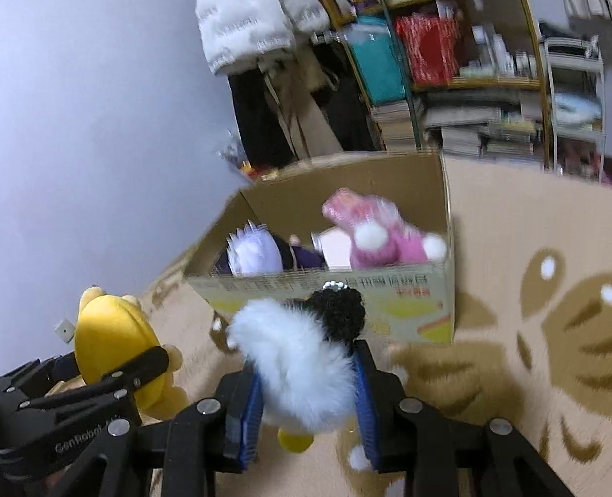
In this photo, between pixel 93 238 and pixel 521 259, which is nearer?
pixel 521 259

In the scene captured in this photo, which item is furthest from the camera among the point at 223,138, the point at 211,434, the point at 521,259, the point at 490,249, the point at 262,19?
the point at 223,138

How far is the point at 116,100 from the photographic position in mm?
970

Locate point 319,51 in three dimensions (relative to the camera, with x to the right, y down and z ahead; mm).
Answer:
(55, -832, 1085)

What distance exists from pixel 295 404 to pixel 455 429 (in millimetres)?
51

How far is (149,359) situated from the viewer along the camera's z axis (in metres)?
0.163

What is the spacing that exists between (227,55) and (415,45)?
2.012 feet

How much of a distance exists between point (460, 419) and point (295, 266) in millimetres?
198

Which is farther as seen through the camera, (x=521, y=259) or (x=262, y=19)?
(x=262, y=19)

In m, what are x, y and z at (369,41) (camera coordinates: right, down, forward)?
(0.210, -0.706, 0.841)

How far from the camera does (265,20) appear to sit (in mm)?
755

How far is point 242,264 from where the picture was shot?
26.4 centimetres

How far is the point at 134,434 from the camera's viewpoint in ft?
0.200

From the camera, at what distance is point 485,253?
0.958ft

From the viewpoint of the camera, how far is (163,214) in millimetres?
1230

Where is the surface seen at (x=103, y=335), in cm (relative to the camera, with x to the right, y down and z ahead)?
(-13.7, 5.6, 16.6)

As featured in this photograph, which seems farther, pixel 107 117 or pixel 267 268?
pixel 107 117

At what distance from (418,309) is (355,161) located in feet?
0.541

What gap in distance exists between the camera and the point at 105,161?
1009 millimetres

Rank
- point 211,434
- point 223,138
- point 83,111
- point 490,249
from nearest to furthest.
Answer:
point 211,434, point 490,249, point 83,111, point 223,138

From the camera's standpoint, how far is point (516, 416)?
0.164 m

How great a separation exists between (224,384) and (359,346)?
4.9 centimetres

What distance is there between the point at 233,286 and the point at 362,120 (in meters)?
1.143
